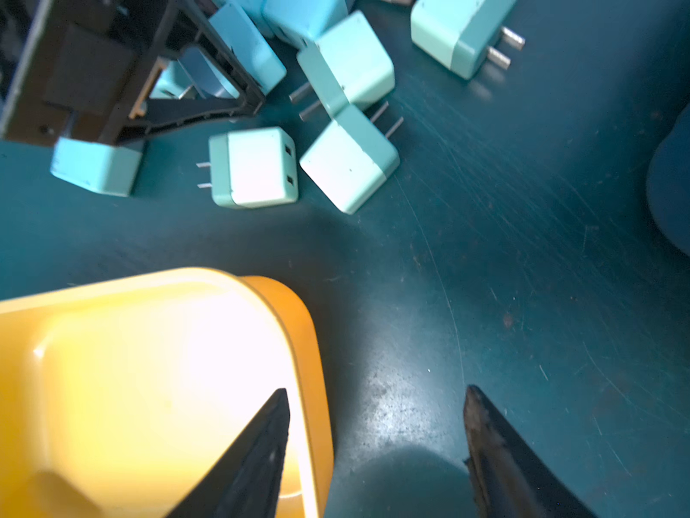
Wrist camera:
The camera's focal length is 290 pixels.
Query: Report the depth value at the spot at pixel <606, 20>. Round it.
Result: Roughly 0.15 meters
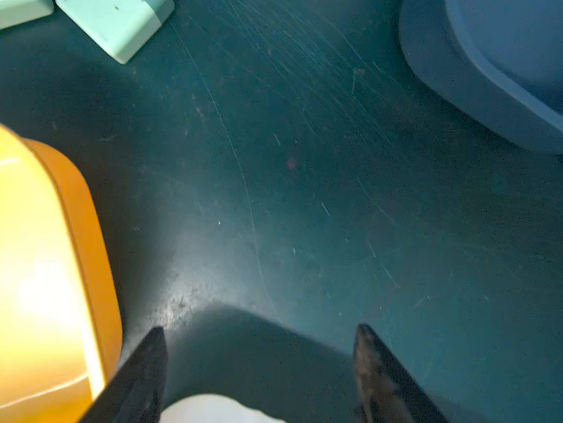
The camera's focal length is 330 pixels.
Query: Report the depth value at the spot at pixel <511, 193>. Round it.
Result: Roughly 0.24 meters
